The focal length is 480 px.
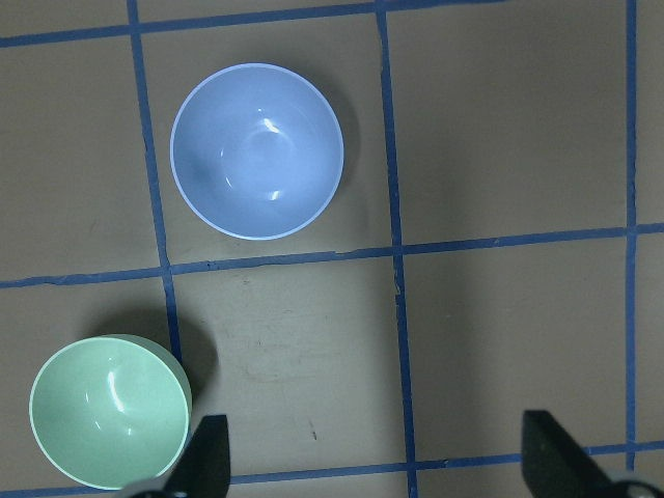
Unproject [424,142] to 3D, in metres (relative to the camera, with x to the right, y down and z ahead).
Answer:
(0.090, -0.109, 0.483)

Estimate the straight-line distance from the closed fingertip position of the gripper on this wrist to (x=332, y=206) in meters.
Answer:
0.347

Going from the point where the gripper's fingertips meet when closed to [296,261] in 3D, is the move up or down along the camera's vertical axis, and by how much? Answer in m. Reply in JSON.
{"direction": "up", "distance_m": 0.046}

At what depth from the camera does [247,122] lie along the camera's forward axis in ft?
1.518

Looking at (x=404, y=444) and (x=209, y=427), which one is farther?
(x=404, y=444)

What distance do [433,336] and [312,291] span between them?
136 millimetres

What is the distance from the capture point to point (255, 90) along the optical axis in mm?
437

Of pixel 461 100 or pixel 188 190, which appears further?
pixel 461 100

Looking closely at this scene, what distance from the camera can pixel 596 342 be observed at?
50.7 centimetres

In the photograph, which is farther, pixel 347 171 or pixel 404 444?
pixel 404 444

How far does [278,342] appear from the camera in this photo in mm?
510

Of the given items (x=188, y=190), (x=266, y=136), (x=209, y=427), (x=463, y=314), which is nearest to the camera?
(x=209, y=427)

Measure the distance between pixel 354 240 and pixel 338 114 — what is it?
0.127 m

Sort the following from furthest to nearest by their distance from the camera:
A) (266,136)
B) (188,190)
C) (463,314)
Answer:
(463,314) → (266,136) → (188,190)

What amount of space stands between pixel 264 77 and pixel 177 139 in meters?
0.092

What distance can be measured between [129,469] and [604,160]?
0.564 metres

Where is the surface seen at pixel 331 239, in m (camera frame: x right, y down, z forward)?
(-0.003, -0.012, 0.496)

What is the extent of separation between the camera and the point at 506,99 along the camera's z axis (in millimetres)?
477

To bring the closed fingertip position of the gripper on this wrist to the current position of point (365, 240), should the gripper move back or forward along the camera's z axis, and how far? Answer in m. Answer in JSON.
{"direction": "forward", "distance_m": 0.335}

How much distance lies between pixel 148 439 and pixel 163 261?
7.24 inches

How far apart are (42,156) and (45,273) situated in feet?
0.397

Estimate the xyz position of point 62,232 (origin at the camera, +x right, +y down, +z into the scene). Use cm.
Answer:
(-28.1, -1.9, 49.7)

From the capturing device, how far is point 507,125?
0.480 meters

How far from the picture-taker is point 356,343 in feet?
1.672

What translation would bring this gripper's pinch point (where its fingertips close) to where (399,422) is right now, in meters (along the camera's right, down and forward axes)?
(0.058, 0.129, 0.360)

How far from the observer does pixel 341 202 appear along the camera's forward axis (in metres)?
0.491

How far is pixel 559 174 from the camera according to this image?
0.485 m
